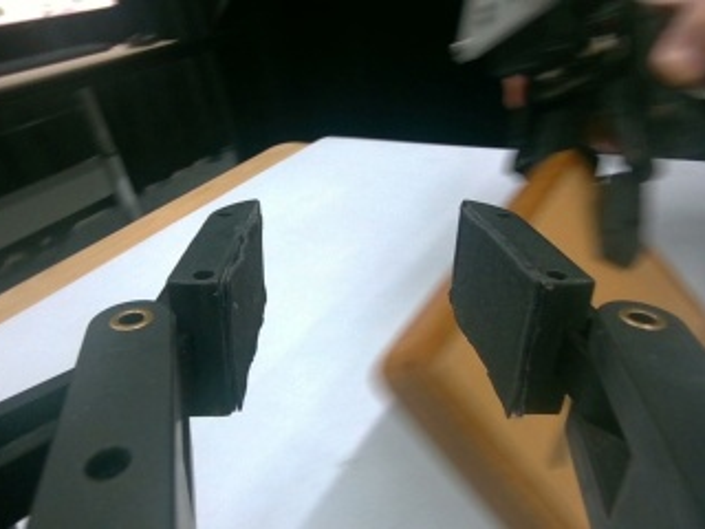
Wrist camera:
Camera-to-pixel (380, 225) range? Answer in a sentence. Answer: The distance from the camera to pixel (380, 225) is 42.1 cm.
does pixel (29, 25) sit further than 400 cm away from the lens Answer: Nope.
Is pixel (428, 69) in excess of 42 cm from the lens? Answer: Yep.
